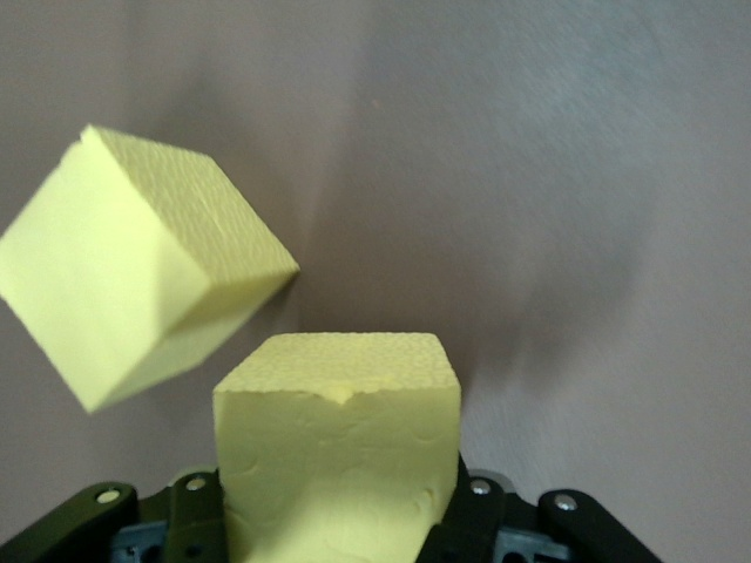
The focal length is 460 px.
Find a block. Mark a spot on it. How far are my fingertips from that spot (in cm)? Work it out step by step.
Where the fingertips would meet: at (350, 458), depth ≈ 16.4 cm
Block: at (136, 258), depth ≈ 13.0 cm
Forward = object depth - fingertip depth = 13.0 - 16.4 = -3.4 cm
Right of the fingertips ≈ -5.9 cm
Down from the fingertips ≈ -7.0 cm
Total distance = √(forward² + right² + down²) = √((-3.4)² + (-5.9)² + (-7.0)²) = 9.8 cm
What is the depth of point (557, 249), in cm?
15.9
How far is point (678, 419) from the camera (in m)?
0.156
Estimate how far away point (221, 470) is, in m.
0.107
